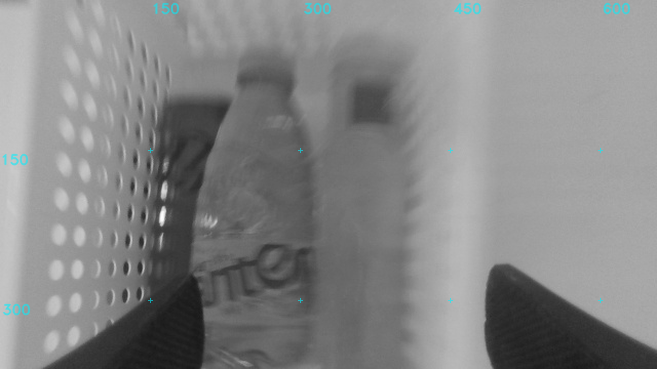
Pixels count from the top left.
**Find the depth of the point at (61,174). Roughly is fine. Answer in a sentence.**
I'd say 8 inches.

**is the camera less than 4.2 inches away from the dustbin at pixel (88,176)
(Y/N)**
N

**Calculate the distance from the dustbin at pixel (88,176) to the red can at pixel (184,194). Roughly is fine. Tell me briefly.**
Around 3 inches.

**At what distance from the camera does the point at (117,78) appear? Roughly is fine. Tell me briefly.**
Maybe 10 inches.

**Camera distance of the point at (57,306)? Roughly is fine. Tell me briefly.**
8 inches.

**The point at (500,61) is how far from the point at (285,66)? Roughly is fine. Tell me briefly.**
Somewhere around 7 inches.

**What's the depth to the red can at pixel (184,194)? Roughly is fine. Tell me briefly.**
11 inches or so.

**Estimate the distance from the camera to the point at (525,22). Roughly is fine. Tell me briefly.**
13 inches.

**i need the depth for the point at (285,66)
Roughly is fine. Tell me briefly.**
Approximately 10 inches.

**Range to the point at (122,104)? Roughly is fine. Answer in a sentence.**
I'd say 10 inches.

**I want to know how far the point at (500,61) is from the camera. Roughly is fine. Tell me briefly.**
Roughly 13 inches.

